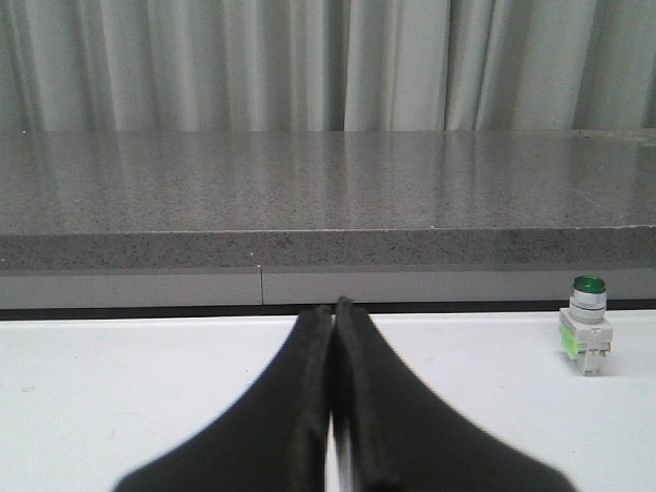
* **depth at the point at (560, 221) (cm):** 53.1
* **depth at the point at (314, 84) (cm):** 107.6
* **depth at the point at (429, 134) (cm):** 107.7
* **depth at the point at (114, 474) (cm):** 35.5
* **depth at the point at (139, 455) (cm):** 37.0
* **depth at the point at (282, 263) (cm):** 52.5
